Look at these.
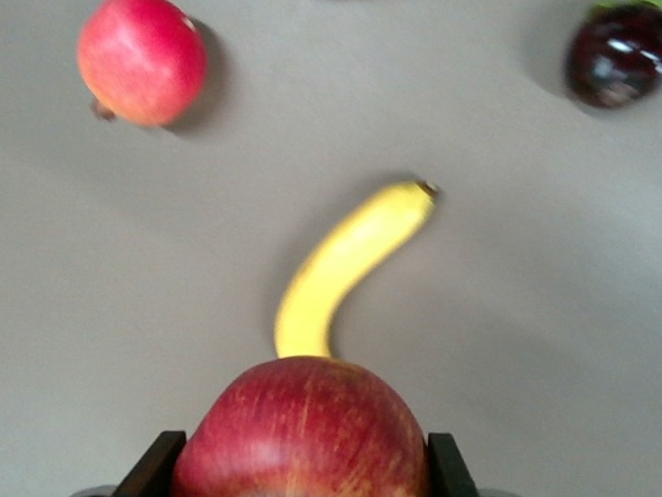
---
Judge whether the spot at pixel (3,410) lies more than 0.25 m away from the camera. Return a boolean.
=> True
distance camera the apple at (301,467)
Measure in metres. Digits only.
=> 0.113
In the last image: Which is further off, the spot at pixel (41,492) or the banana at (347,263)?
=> spot at pixel (41,492)
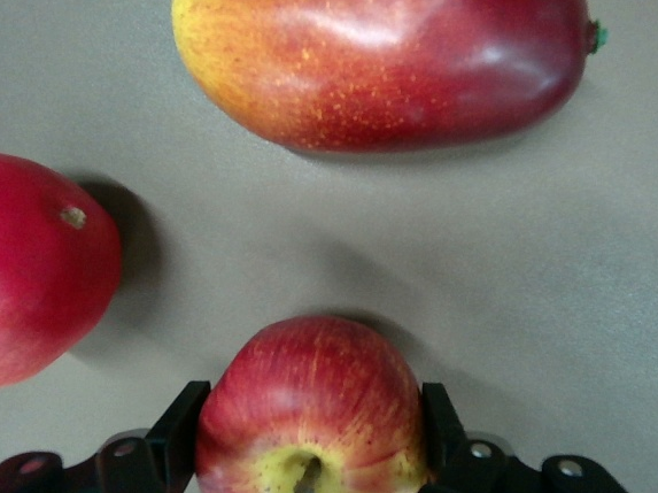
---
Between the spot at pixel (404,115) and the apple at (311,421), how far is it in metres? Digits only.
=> 0.085
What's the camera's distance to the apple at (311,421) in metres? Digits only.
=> 0.119
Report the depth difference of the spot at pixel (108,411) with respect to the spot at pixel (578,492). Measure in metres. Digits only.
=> 0.110
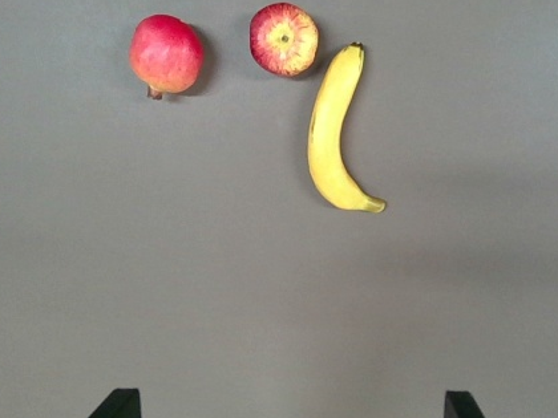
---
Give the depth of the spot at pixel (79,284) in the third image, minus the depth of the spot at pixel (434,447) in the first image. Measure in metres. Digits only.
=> 0.537
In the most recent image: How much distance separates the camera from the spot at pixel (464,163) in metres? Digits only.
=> 0.593
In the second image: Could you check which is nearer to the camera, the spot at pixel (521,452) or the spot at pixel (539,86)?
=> spot at pixel (539,86)
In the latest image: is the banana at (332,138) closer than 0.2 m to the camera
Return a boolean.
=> False
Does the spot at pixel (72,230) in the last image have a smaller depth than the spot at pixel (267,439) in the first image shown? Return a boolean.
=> False
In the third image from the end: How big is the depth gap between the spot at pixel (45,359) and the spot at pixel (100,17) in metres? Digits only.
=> 0.150
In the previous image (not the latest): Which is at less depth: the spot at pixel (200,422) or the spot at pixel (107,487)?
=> spot at pixel (107,487)
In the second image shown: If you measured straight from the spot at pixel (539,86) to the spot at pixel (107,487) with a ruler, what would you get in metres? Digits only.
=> 0.137
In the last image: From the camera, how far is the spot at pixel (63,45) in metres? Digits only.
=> 0.617
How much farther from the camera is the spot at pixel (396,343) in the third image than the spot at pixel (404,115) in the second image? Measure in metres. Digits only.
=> 0.530
